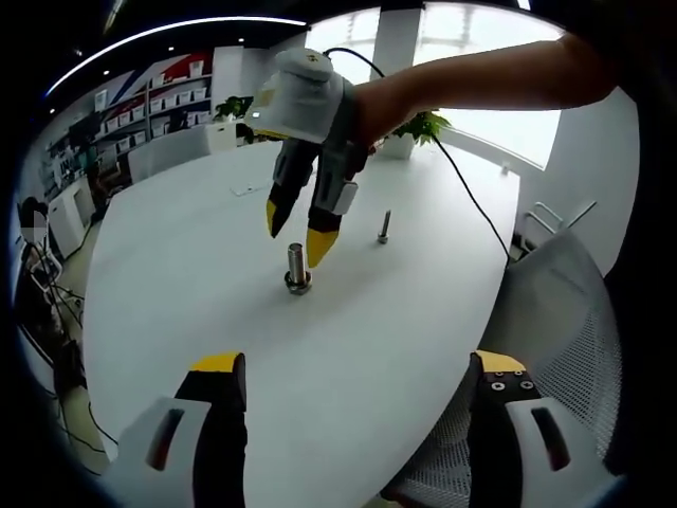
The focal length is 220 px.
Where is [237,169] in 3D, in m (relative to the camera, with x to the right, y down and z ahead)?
(-0.385, -0.302, 0.644)

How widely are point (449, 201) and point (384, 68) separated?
9.861ft

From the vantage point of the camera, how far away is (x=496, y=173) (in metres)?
1.182

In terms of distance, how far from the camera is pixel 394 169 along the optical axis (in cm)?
75.8

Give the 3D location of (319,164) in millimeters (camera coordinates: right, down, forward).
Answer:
(-28, -86, 189)

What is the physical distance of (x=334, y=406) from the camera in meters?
0.175

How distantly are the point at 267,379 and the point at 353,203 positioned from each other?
15.83 inches

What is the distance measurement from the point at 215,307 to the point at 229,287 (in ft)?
0.122

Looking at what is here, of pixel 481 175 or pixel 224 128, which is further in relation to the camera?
pixel 224 128

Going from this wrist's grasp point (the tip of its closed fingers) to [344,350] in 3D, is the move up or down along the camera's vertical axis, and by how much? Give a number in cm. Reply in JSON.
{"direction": "down", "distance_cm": 3.9}

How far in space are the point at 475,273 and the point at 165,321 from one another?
480mm

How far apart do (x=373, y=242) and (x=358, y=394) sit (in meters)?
0.253

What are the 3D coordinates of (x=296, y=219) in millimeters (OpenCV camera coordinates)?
(-105, -76, 416)

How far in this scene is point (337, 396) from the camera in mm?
184

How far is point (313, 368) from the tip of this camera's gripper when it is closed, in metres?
0.111

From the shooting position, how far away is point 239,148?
899 mm

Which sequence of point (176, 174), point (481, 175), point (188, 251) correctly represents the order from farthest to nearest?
point (481, 175) → point (176, 174) → point (188, 251)

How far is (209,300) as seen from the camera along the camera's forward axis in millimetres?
249

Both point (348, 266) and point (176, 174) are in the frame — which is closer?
point (348, 266)

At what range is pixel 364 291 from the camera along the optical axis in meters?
0.293

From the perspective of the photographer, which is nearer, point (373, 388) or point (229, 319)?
point (373, 388)

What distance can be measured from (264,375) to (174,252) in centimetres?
28.8

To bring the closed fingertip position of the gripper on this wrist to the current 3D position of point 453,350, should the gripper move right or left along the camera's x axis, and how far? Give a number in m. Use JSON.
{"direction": "right", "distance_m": 0.117}

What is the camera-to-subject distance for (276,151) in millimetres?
830

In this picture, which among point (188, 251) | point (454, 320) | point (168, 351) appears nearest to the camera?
point (168, 351)

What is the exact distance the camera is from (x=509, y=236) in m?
0.483

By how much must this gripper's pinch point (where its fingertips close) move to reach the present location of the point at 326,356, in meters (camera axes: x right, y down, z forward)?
(-0.030, 0.042, 0.101)
